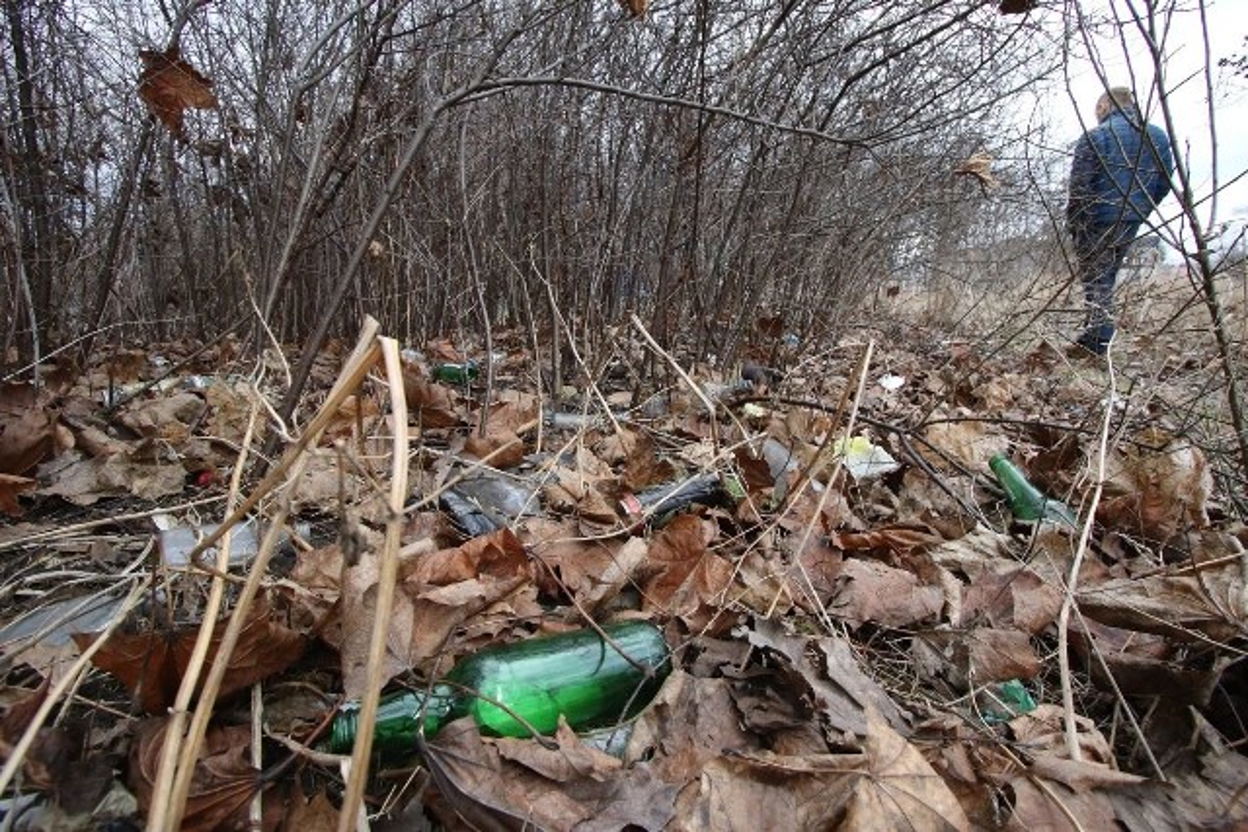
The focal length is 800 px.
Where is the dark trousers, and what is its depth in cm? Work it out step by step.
Pixel: (1100, 277)
Opposite edges: (1094, 351), (1104, 226)
Apparent size = sqrt((1104 - 1094)**2 + (351 - 226)**2) = 125 px
True size ~ 77.7 cm
Distance from the camera = focal length * true size / apparent size = 800 * 77.7 / 125 = 497.3 cm
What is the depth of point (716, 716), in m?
1.816
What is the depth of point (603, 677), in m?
1.897
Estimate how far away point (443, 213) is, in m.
5.405
